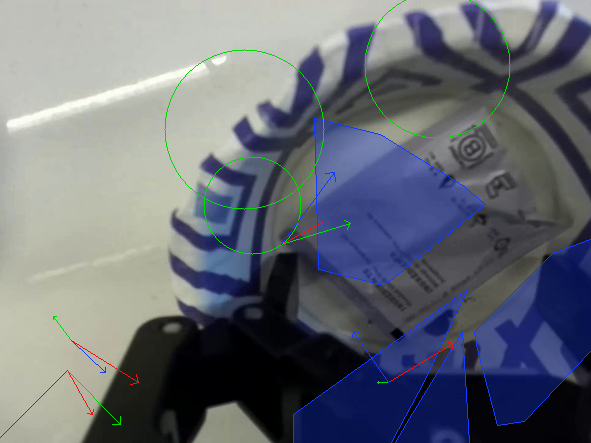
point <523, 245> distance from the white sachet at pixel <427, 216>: 3.4cm.
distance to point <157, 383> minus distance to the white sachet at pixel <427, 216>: -5.5cm.
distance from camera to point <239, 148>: 10.8cm.
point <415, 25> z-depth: 9.1cm.
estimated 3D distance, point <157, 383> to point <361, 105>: 8.5cm.
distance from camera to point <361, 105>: 12.5cm.
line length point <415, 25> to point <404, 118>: 4.8cm.
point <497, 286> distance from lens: 16.1cm.
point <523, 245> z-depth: 14.6cm.
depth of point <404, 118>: 13.7cm.
